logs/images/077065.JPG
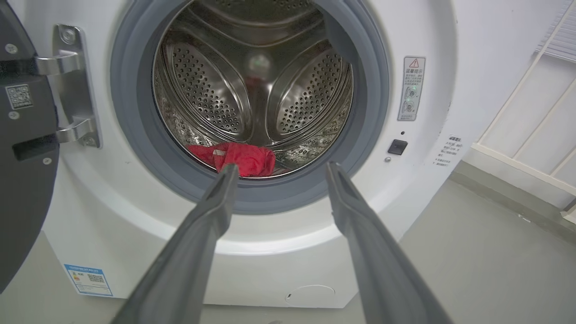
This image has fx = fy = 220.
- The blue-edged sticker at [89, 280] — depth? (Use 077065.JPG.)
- 414mm.
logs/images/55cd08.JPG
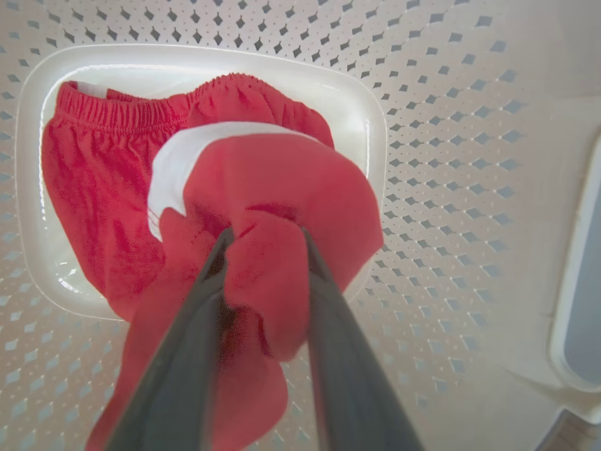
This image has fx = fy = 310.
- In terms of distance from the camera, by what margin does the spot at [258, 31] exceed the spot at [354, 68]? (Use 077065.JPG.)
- 270mm.
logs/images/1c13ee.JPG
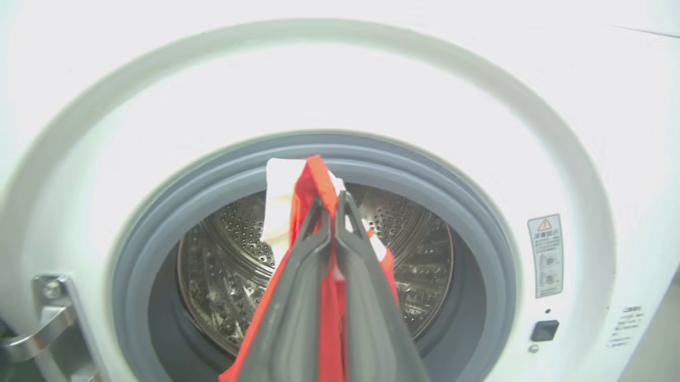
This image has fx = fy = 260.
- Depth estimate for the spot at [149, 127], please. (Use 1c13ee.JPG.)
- 159mm.
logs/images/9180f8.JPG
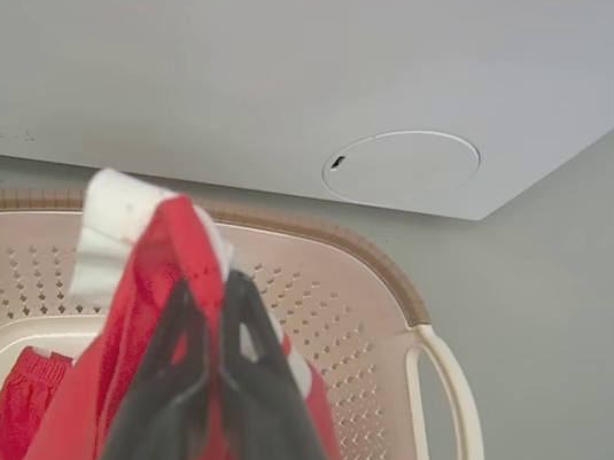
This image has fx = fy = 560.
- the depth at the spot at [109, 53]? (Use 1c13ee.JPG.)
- 131mm.
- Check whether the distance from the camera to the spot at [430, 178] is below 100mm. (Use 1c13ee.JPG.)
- No.
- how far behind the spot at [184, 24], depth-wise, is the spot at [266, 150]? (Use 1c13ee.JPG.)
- 37mm.
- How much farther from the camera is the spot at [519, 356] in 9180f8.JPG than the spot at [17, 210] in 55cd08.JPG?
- 344mm.
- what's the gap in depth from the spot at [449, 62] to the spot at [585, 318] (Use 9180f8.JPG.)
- 217mm.
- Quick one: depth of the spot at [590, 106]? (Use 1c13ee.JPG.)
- 149mm.
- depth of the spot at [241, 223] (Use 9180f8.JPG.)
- 320mm.
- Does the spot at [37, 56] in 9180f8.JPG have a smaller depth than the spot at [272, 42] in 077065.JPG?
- Yes.
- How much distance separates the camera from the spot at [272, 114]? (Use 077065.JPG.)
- 686mm.
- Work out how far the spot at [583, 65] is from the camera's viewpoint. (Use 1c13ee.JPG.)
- 142mm.
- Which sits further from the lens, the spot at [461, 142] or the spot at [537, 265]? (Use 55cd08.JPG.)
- The spot at [461, 142].
